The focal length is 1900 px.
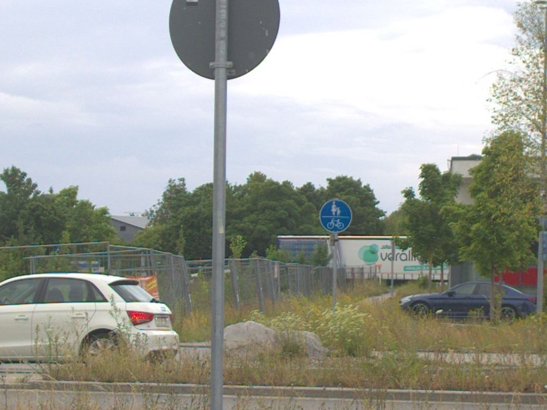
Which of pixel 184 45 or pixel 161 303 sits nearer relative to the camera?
pixel 184 45

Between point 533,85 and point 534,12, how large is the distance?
1.37 m

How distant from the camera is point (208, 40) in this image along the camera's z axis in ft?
30.6

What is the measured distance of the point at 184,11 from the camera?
9.37 metres

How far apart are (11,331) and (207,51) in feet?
56.3

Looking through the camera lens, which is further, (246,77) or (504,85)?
(504,85)

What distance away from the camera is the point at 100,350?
22532 mm

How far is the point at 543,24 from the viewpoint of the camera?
3593cm

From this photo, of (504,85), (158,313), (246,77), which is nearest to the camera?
(246,77)

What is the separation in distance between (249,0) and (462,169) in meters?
60.5

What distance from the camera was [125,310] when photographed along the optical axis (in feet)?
84.0

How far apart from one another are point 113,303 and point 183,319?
1.01m

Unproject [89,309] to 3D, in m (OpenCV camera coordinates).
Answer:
(-2.50, 1.41, 25.66)

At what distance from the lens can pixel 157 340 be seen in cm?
2268

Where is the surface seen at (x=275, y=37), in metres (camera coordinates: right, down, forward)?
(0.01, -0.80, 9.17)

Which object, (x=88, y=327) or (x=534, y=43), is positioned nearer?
(x=88, y=327)

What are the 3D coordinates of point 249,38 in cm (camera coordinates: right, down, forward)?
(-12, -81, 929)

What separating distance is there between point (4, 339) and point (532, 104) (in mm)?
14030

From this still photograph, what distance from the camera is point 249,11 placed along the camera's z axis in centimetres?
923

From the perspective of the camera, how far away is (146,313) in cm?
2547

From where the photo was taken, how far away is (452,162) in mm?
69167

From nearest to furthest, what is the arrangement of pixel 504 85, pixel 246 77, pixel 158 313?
pixel 246 77 < pixel 158 313 < pixel 504 85

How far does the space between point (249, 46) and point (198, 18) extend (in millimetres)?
296
